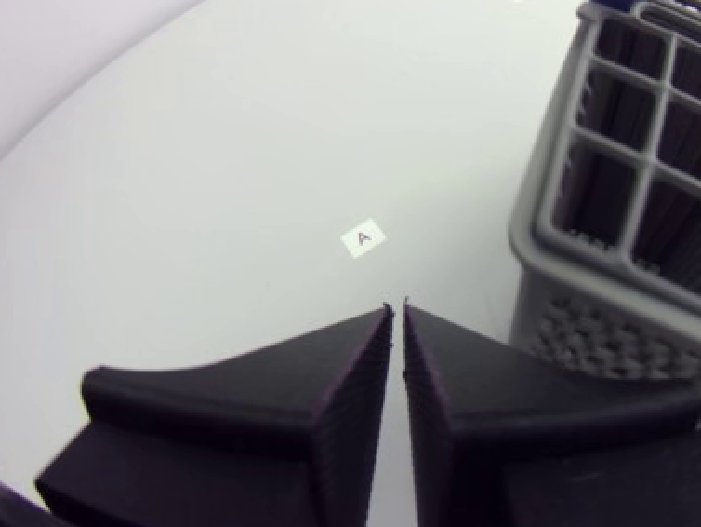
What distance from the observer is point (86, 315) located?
234mm

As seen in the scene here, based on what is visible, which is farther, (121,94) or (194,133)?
(121,94)

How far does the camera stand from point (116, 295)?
233 mm

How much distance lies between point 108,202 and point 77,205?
0.04 m

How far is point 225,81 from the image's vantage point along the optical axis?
0.30 metres

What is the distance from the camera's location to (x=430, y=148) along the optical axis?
0.22 m

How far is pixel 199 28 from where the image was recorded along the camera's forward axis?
0.35 metres

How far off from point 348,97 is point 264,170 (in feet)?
0.23

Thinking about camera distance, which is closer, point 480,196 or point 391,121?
point 480,196

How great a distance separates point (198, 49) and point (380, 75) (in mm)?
194

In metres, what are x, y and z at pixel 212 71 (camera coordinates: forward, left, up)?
(0.308, 0.117, 0.152)

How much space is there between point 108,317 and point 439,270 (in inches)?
7.71

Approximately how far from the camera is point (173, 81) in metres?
0.32

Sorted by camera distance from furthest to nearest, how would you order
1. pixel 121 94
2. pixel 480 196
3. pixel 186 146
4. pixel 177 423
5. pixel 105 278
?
pixel 121 94, pixel 186 146, pixel 105 278, pixel 480 196, pixel 177 423

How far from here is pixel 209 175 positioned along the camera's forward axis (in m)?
0.25

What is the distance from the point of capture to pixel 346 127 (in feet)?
0.78

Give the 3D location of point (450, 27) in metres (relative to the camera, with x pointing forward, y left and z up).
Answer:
(0.260, -0.069, 0.167)

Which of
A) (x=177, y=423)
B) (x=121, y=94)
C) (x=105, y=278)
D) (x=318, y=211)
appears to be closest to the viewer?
(x=177, y=423)

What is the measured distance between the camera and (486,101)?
221mm

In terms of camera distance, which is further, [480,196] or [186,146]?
[186,146]

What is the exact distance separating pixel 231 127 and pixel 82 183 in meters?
0.15

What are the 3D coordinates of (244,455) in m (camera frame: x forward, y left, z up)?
(0.043, 0.012, -0.022)

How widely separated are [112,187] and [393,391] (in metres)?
0.25
